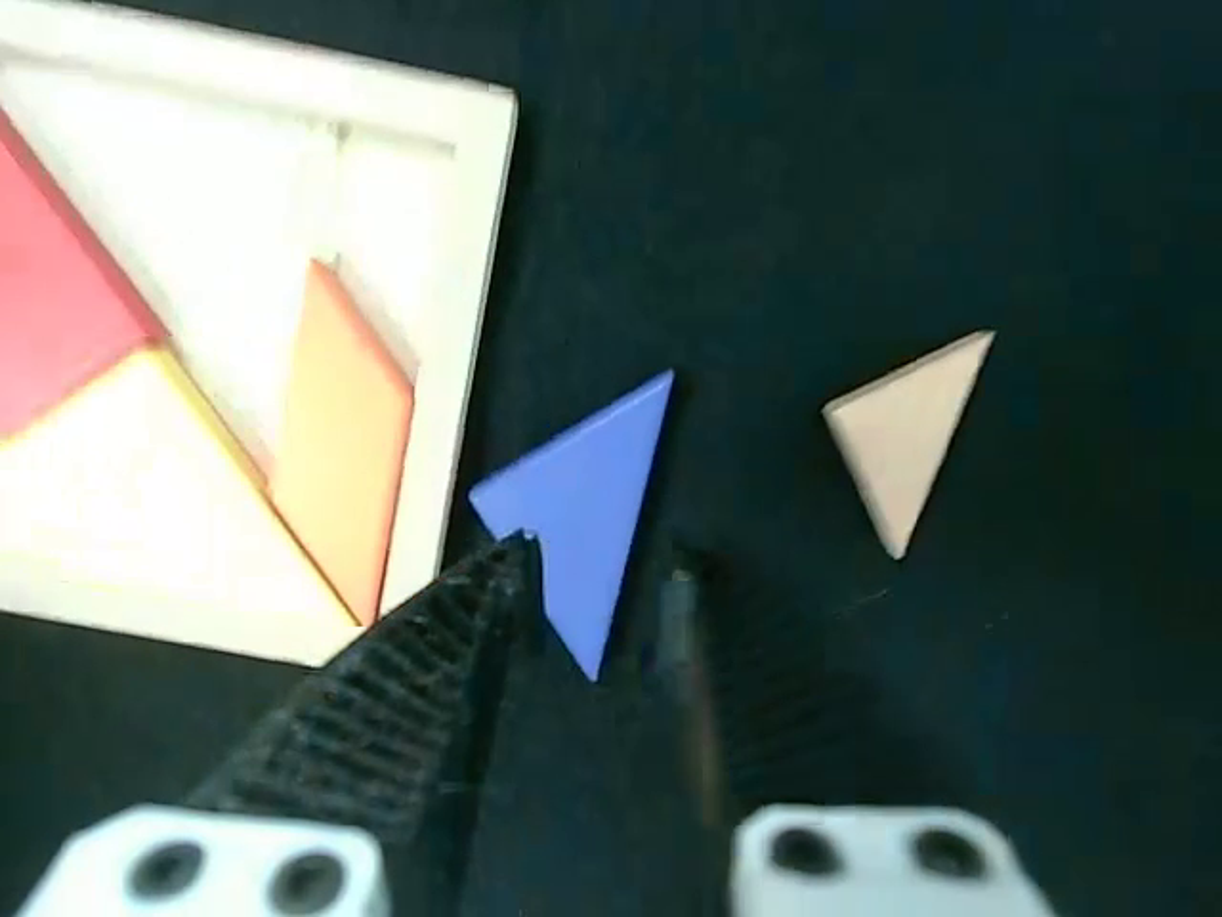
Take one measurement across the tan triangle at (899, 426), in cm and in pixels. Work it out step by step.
Real span ≈ 2.4 cm
Endpoints: (834, 399), (947, 446)
Span in pixels = sqrt((947 - 834)^2 + (446 - 399)^2) = 122 px
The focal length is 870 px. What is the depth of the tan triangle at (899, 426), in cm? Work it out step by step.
Distance from the camera = focal length * real span / span in pixels = 870 * 2.4 / 122 = 17.1 cm
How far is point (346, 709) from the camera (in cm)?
9.3
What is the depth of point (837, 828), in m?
0.08
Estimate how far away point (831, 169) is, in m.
0.18
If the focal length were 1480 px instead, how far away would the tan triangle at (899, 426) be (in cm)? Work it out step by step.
Distance from the camera = focal length * real span / span in pixels = 1480 * 2.4 / 122 = 29.1 cm
